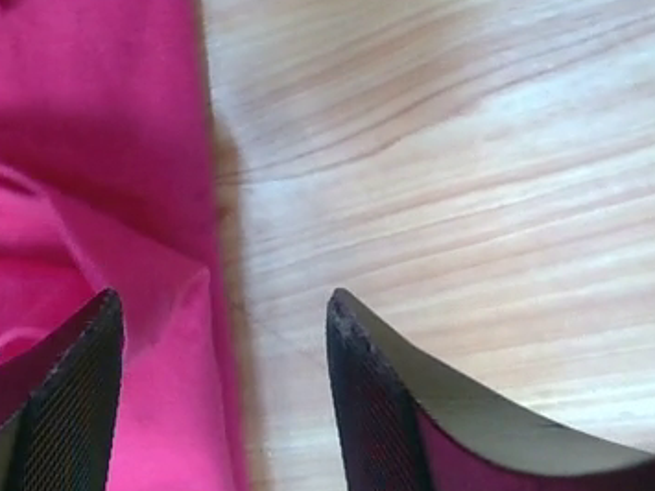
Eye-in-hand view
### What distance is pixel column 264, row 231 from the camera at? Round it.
The camera sees pixel column 264, row 231 at a depth of 20 cm.

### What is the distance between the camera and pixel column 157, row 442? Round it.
The image puts pixel column 157, row 442 at a depth of 22 cm.

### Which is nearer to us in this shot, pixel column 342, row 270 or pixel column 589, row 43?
From the camera's viewpoint, the closer of pixel column 342, row 270 and pixel column 589, row 43 is pixel column 589, row 43.

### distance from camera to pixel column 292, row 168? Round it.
The camera sees pixel column 292, row 168 at a depth of 19 cm.

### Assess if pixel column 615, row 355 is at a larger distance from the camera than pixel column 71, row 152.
Yep

